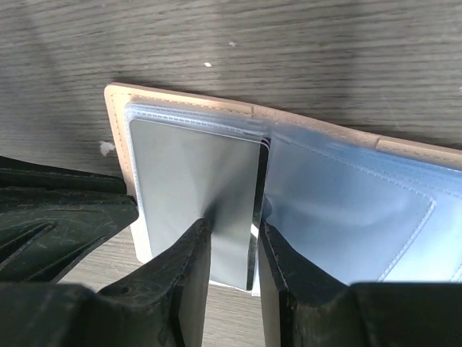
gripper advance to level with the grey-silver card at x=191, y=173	0.01 m.
